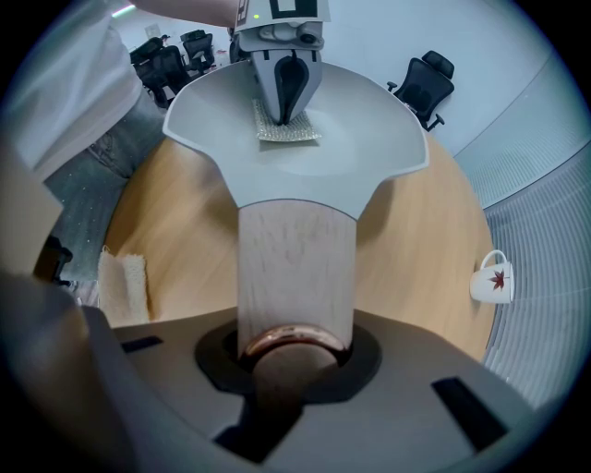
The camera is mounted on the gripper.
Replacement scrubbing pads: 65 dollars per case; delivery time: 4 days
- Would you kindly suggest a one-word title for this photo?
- Robotics
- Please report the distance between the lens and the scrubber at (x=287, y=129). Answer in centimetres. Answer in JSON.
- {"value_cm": 17.1}
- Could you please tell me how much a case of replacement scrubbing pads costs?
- A case of replacement scrubbing pads costs 65 dollars.
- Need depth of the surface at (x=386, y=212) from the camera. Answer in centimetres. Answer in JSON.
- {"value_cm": 18.0}
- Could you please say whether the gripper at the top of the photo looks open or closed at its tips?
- It looks closed
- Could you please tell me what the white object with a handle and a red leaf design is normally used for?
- Holding drinks
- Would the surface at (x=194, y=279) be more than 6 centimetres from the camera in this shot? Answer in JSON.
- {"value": true}
